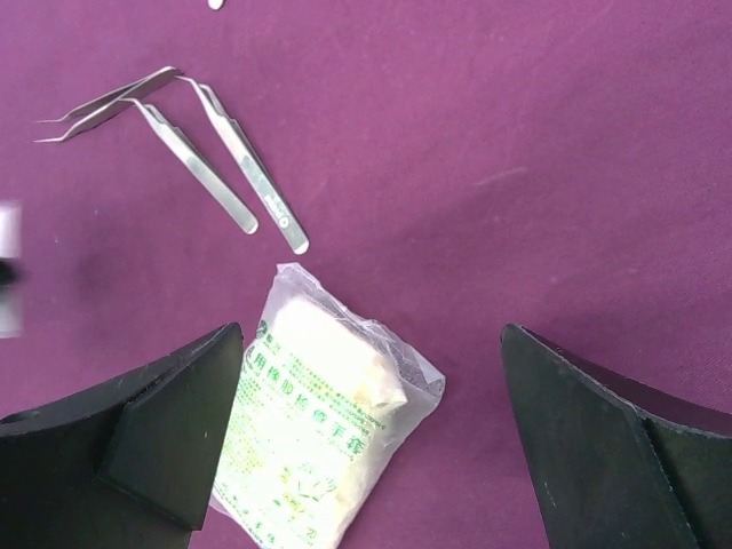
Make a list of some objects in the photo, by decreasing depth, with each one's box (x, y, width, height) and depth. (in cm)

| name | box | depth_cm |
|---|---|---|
| silver metal tweezers | [35, 66, 148, 77] | 27.4 |
| silver metal tweezers | [119, 97, 139, 137] | 24.2 |
| silver metal tweezers | [177, 77, 133, 178] | 22.4 |
| clear plastic packet | [212, 263, 233, 286] | 17.7 |

